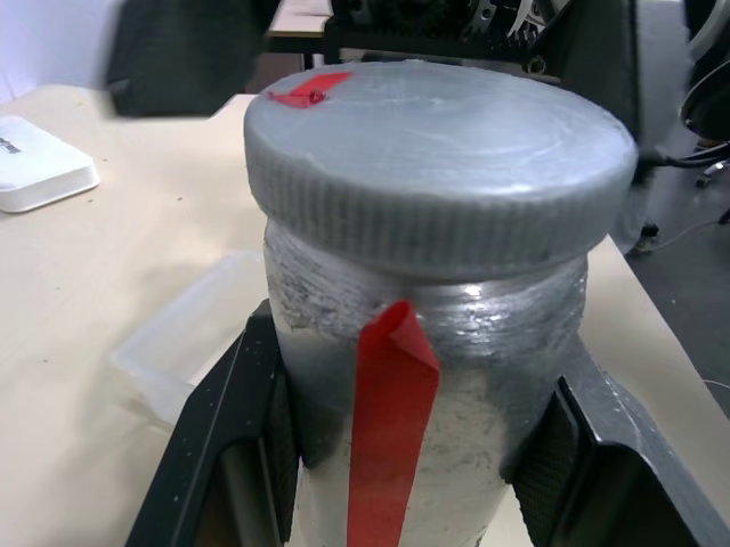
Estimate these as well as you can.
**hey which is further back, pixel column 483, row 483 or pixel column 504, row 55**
pixel column 504, row 55

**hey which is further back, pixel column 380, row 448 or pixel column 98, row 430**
pixel column 98, row 430

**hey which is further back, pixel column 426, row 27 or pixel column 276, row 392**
pixel column 426, row 27

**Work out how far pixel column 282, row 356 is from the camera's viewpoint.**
approx. 2.6 inches

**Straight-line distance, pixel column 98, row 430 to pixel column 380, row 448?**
approx. 8.3 inches

